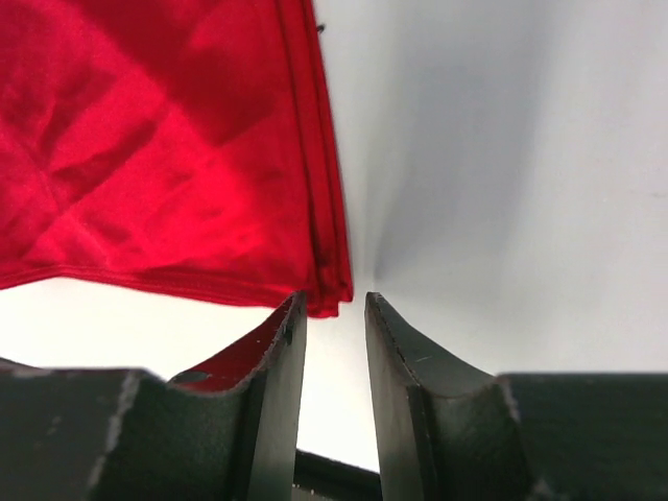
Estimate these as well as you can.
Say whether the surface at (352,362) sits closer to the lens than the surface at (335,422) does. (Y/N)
Y
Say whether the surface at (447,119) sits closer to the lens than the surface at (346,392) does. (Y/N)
Y
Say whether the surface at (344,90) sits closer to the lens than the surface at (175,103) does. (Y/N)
Y
